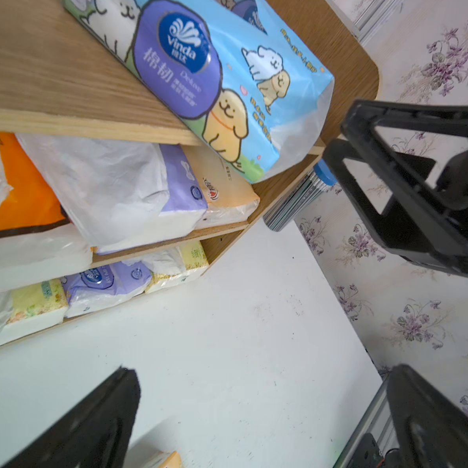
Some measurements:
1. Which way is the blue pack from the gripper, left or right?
Left.
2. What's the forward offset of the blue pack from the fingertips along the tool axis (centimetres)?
9.2 centimetres.
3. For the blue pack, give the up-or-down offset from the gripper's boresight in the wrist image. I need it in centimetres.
Up by 10.1 centimetres.
